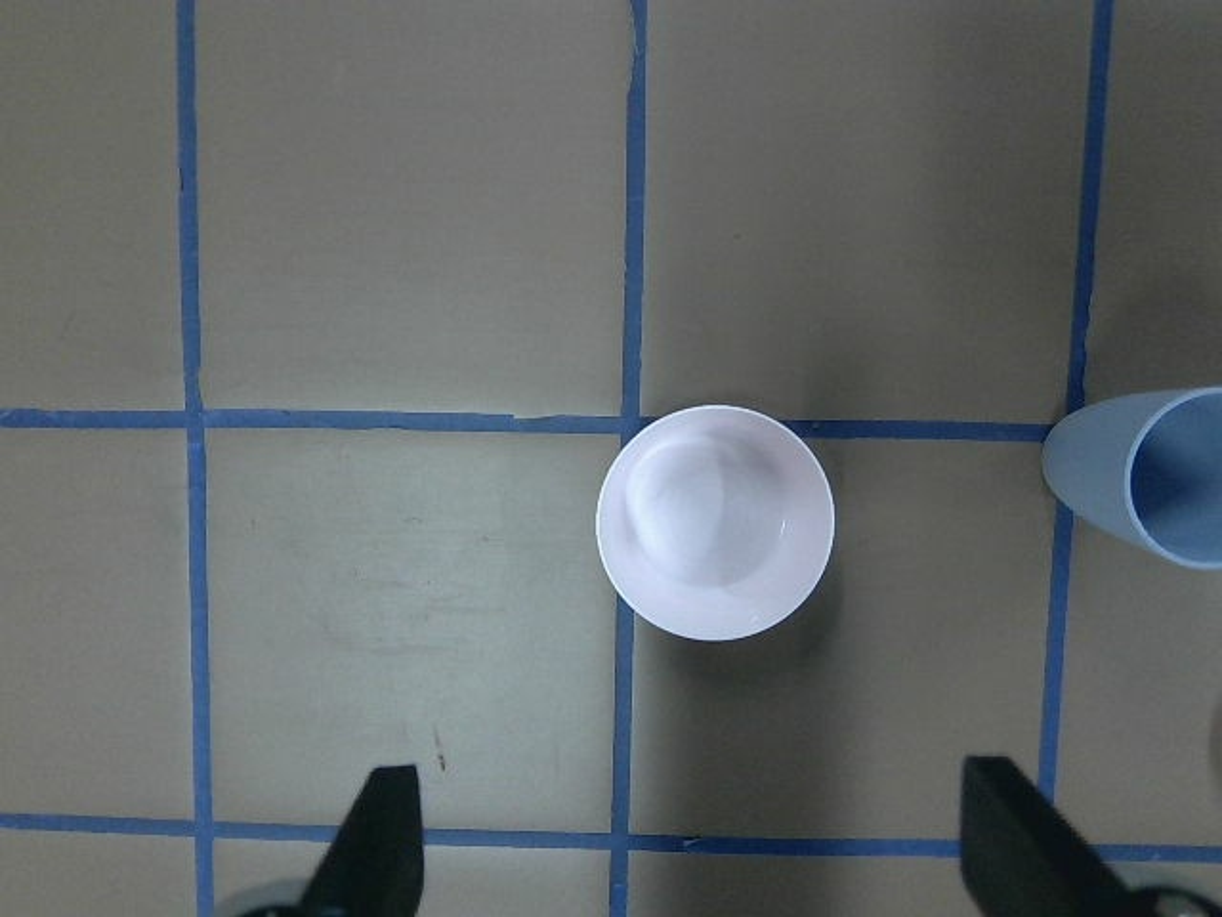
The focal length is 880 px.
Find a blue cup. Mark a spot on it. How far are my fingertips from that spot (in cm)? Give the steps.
Where the fingertips would meet: pixel (684, 778), depth ≈ 16.0 cm
Blue cup: pixel (1152, 501), depth ≈ 47.0 cm
Forward = object depth - fingertip depth = 47.0 - 16.0 = 31.0 cm
Right of the fingertips ≈ 27.2 cm
Down from the fingertips ≈ -3.5 cm
Distance = sqrt(forward^2 + right^2 + down^2) = sqrt(31.0^2 + 27.2^2 + (-3.5)^2) = 41.4 cm
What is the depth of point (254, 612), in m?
0.50
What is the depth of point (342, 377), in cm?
48.6
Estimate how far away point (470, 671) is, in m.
0.50
